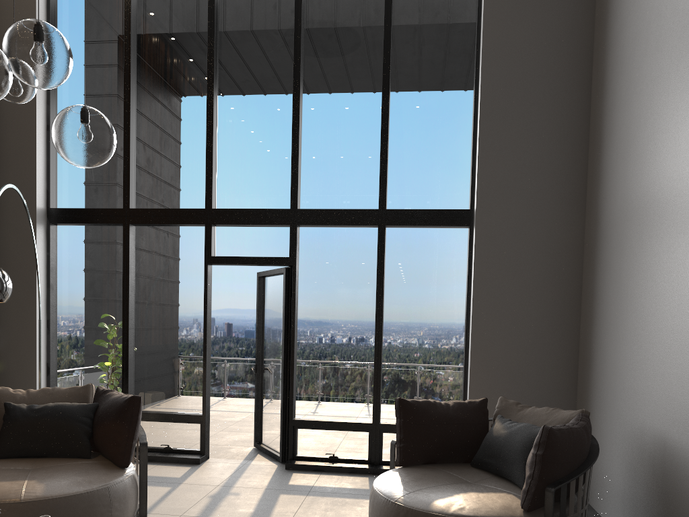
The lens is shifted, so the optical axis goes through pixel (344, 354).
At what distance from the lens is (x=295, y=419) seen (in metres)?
5.80

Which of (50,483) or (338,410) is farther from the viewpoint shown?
(338,410)

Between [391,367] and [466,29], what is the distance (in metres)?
3.26

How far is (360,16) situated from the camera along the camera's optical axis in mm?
5633

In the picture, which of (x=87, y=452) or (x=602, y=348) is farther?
(x=602, y=348)

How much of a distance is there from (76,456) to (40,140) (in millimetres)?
3508

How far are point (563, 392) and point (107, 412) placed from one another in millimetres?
3834

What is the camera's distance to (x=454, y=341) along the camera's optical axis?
5677 mm

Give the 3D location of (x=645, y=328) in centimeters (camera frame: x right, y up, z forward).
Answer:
(193, 17, 377)

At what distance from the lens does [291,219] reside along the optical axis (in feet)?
18.7

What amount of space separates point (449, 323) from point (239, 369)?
5.85 metres

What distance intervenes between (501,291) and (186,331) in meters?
3.12

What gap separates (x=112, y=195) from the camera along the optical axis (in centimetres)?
603

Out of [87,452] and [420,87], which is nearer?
[87,452]

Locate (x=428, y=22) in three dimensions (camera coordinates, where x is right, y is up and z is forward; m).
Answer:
(0.80, 3.13, 5.56)

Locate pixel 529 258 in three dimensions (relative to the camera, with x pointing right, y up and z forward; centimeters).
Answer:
(166, 86, 530)

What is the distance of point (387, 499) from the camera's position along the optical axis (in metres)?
3.61

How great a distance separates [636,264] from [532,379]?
1.63 metres

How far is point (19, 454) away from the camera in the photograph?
4.13 meters

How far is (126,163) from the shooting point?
5882mm

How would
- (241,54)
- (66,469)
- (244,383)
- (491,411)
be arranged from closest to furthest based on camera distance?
(66,469) < (491,411) < (241,54) < (244,383)

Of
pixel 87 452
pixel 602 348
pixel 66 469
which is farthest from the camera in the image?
pixel 602 348

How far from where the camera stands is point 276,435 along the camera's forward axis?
615 centimetres
